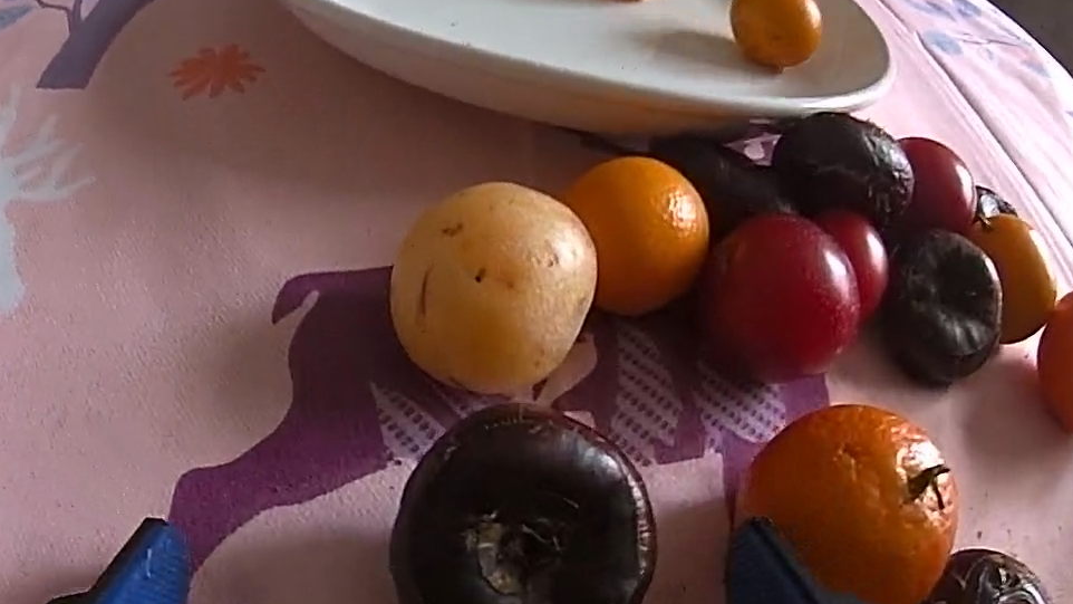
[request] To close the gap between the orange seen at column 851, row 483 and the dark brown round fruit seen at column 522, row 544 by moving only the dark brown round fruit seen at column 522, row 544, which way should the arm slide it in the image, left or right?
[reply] Right.
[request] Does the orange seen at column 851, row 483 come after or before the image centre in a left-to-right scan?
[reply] After.
